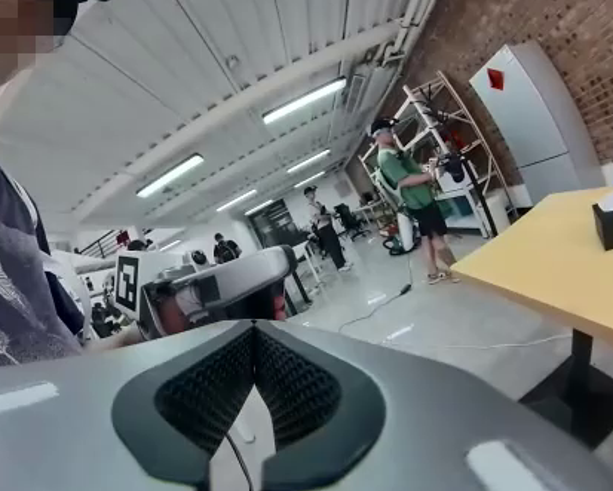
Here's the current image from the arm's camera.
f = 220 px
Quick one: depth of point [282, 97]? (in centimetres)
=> 266.9 cm
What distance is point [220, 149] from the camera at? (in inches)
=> 124.9 in
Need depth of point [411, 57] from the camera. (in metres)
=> 2.419 m
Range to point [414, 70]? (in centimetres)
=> 255.1 cm
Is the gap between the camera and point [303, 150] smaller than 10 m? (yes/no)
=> yes
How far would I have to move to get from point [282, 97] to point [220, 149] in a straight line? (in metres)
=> 1.302 m
